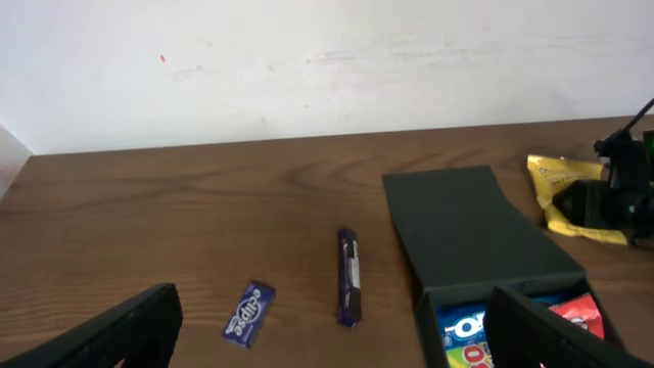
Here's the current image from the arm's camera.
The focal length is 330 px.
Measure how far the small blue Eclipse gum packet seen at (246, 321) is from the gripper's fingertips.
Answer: 379 mm
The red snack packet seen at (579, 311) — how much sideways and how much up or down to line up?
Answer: Right: 283 mm; down: 220 mm
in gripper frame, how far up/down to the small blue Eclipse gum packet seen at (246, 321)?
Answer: Down: 276 mm
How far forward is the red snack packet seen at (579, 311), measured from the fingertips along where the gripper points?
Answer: 200 mm
